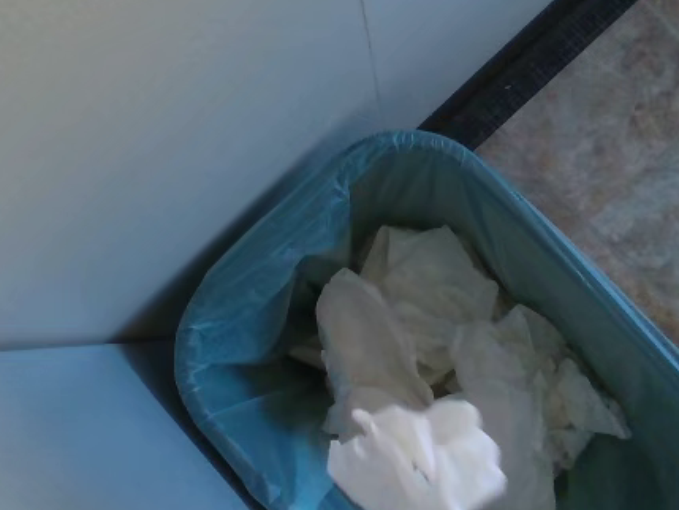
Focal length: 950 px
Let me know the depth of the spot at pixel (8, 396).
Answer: 45.4 cm.
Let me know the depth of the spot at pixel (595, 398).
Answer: 80.7 cm.
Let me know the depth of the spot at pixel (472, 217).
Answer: 72.6 cm.
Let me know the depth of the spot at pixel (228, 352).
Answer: 67.9 cm.
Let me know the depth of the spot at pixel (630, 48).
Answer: 104.6 cm.
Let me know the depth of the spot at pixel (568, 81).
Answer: 104.8 cm.
